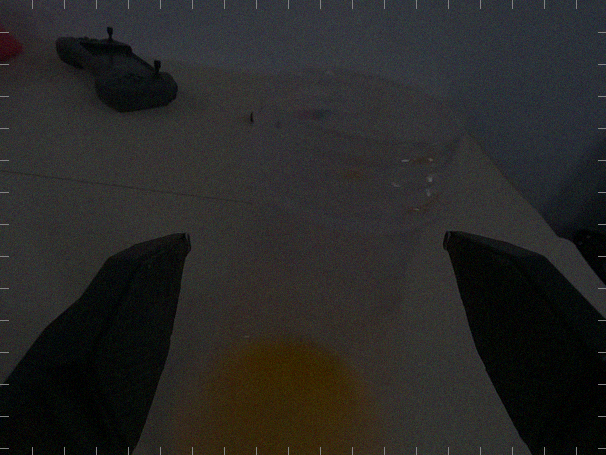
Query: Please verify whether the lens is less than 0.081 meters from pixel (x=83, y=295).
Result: Yes
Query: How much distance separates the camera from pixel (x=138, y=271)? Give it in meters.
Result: Looks like 0.071 meters.
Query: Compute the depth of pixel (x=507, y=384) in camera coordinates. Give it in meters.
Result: About 0.072 meters from the camera.
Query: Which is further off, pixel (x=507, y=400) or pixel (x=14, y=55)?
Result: Pixel (x=14, y=55), by depth.
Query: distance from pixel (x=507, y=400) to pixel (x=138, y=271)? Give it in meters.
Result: Approximately 0.076 meters.
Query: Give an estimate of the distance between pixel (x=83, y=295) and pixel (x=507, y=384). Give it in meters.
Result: Around 0.082 meters, point to point.
